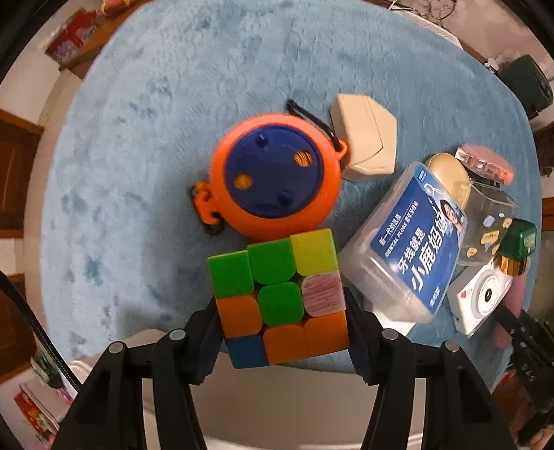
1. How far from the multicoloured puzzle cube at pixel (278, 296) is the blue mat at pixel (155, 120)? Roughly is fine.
16 centimetres
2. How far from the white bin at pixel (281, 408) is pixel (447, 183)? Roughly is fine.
22 centimetres
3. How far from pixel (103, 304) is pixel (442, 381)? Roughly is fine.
23 centimetres
